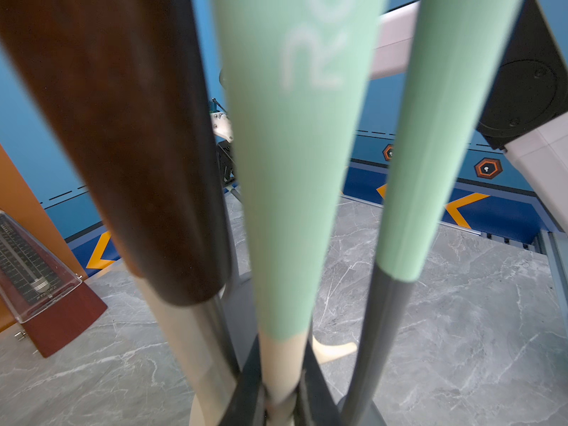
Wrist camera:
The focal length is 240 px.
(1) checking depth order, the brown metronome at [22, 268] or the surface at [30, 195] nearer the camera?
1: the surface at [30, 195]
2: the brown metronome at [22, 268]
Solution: 2
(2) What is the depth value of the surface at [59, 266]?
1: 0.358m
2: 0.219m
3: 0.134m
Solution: 1
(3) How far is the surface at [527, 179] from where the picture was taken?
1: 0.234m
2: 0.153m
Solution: 1
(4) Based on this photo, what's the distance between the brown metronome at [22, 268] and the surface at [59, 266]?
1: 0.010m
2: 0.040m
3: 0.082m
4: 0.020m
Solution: 2
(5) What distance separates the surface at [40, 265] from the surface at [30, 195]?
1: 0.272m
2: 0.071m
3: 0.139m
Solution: 3
